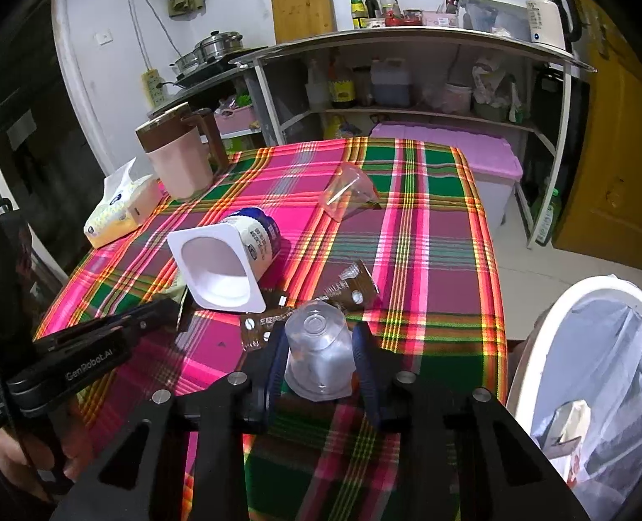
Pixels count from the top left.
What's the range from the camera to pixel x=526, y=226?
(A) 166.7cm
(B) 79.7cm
(B)
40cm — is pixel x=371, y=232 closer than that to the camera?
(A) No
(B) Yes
(B)
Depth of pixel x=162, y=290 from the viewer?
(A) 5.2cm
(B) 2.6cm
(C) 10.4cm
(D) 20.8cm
(D)
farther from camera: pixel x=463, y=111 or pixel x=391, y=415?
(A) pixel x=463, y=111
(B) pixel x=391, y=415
(A)
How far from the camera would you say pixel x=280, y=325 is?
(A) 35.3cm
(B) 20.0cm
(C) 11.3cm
(C)
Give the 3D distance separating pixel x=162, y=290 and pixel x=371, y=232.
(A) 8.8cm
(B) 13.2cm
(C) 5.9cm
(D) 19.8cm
(D)
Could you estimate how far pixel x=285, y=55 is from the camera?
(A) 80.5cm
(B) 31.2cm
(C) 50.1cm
(A)
